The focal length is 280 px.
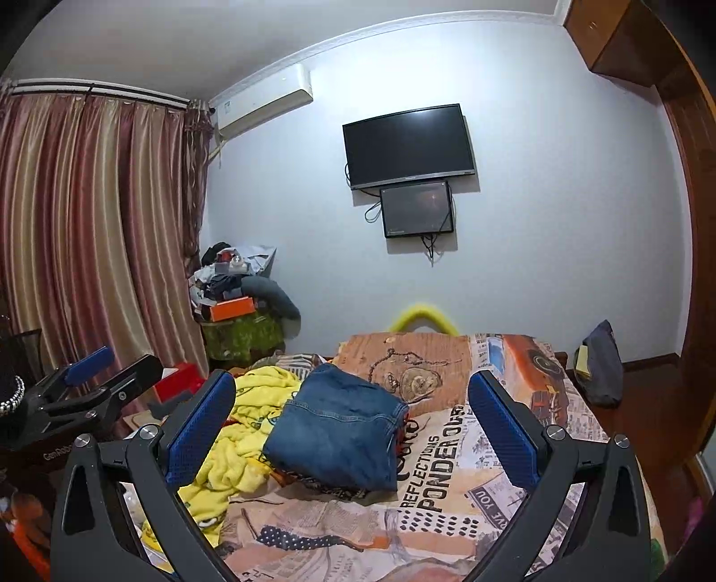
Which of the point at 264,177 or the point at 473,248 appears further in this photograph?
the point at 264,177

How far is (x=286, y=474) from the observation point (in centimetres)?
50.4

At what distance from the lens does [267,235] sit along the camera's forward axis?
1.91 metres

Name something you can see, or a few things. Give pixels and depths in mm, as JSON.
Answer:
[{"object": "rumpled yellow cartoon-print garment", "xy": [251, 425], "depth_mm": 617}, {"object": "bed", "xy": [452, 466], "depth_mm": 407}]

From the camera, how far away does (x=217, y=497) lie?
0.40 meters

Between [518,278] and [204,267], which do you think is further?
[204,267]

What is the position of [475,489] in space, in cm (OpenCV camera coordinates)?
(20.9, 32.3, 34.1)

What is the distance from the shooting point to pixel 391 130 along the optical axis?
53.84 inches

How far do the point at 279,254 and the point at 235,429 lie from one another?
57.73 inches

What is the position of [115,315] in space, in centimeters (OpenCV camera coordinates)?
(-141.7, 11.8, 121.6)

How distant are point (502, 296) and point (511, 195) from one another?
0.58m

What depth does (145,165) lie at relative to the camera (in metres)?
1.39

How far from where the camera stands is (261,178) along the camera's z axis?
6.023 feet

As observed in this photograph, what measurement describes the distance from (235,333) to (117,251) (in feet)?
3.17

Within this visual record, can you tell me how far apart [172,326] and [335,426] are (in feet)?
5.26

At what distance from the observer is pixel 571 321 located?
1258 millimetres

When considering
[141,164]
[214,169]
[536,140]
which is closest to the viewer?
[536,140]

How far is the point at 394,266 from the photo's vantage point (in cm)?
162.4
